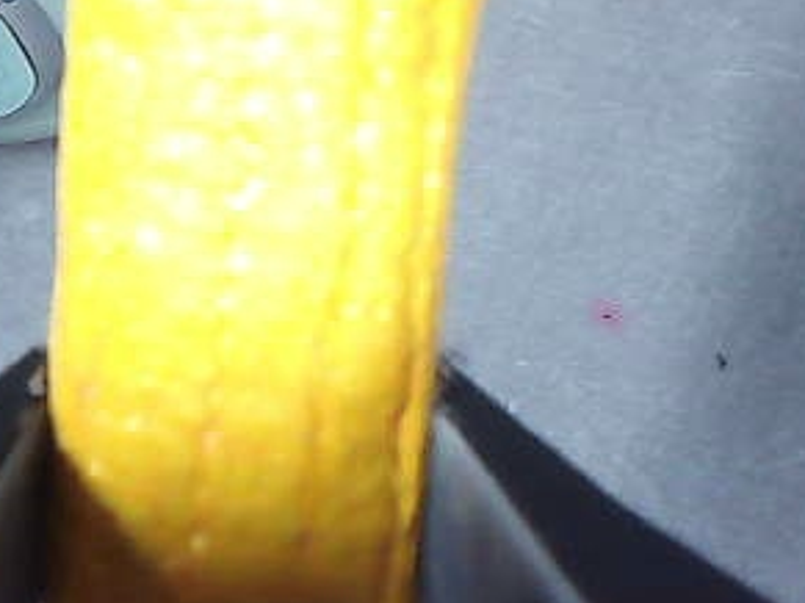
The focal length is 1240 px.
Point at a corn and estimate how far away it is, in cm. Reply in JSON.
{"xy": [266, 92], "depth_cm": 9.8}
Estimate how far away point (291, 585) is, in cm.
10.4
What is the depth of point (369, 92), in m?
0.099
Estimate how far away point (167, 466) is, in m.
0.103
